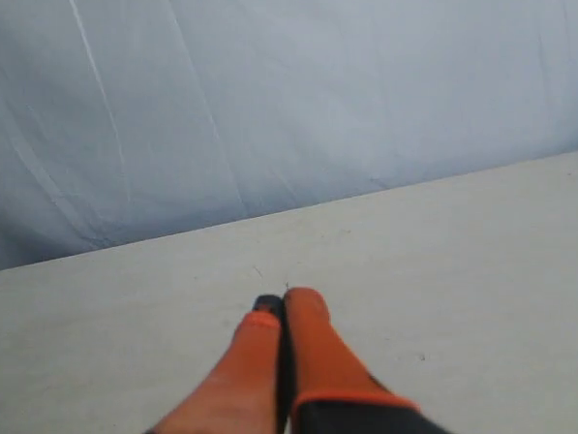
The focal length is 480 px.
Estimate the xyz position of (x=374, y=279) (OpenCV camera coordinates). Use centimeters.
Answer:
(9.5, 6.9, 53.7)

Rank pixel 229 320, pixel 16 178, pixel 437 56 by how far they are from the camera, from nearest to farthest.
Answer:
pixel 229 320
pixel 437 56
pixel 16 178

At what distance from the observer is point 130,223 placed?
794 mm

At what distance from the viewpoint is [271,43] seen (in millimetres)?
614

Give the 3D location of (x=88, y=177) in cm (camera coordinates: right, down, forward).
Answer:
(-31.4, -6.2, 74.4)

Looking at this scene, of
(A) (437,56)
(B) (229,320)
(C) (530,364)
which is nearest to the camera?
(C) (530,364)

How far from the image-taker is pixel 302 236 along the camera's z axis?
2.129 feet

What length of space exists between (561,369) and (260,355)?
389 mm

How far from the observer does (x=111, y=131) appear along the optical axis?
2.279 feet

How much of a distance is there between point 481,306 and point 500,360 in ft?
0.213

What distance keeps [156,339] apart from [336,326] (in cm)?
20.6

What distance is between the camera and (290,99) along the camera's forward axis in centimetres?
66.1

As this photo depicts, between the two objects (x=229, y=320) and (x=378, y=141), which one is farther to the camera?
(x=378, y=141)

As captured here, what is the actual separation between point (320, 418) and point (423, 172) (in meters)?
0.696

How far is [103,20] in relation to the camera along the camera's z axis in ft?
1.974

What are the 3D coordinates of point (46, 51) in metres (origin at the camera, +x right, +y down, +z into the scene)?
(-0.321, -0.219, 0.626)

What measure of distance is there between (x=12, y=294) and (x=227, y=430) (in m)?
0.757

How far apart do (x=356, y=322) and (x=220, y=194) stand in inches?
13.87

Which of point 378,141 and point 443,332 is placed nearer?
point 443,332

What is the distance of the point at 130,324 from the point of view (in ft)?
1.894

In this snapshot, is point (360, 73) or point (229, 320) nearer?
point (229, 320)

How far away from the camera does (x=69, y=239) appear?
2.685ft

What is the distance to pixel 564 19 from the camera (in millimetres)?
593
